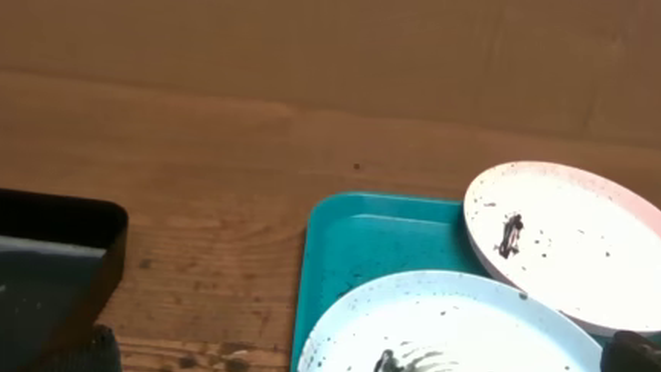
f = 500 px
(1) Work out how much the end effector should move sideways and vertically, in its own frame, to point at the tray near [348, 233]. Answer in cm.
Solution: left: 1.1, down: 14.2
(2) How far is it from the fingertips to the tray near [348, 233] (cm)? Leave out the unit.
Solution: 30.1
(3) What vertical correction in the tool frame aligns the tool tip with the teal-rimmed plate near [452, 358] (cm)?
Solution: down: 15.9
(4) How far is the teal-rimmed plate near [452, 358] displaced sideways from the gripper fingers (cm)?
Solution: right: 5.5
